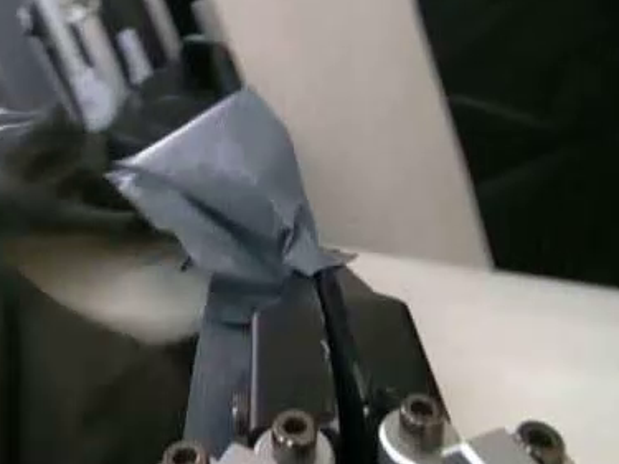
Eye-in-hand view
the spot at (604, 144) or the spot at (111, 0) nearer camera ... the spot at (604, 144)
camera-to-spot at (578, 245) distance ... 45 centimetres
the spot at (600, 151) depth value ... 42 centimetres
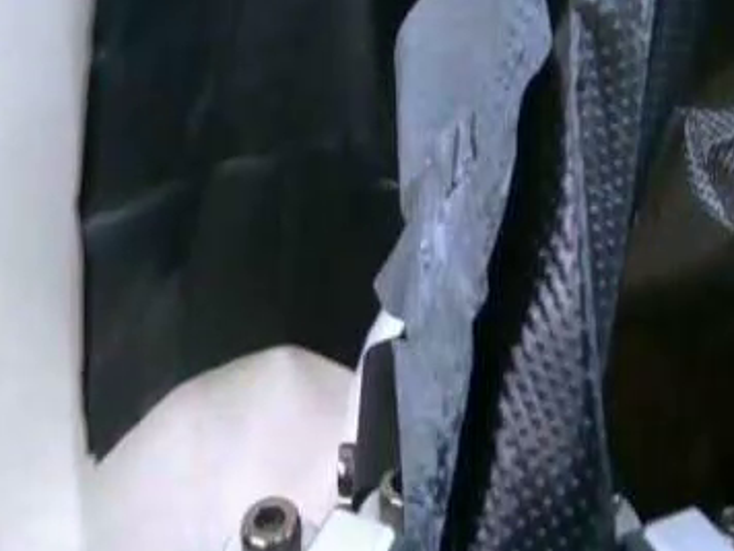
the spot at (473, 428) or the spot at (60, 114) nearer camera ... the spot at (473, 428)
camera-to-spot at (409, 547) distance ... 9 centimetres
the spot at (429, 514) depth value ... 9 centimetres
